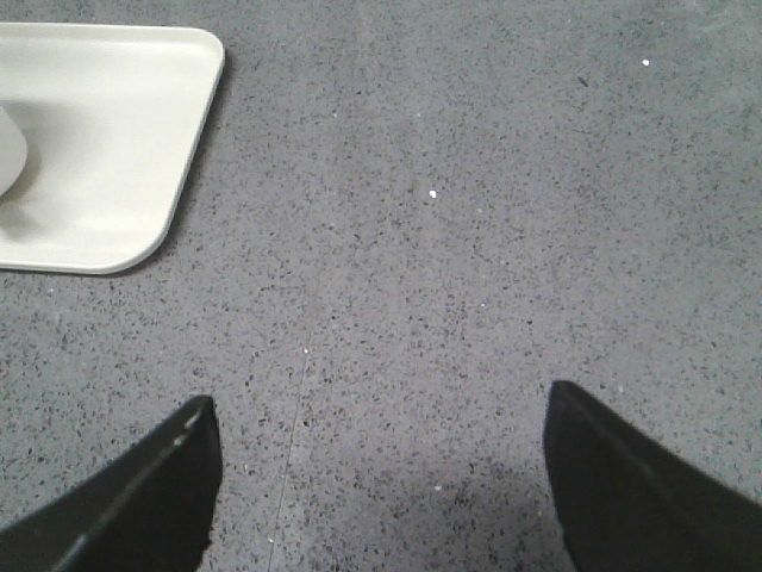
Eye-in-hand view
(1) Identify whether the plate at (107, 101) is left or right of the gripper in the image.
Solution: That's left.
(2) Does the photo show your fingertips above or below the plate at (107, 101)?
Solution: In the photo, the fingertips are below the plate at (107, 101).
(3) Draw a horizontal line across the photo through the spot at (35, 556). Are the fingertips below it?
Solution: No.
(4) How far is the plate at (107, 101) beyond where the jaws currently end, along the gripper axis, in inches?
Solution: 13.7 inches along the approach axis.
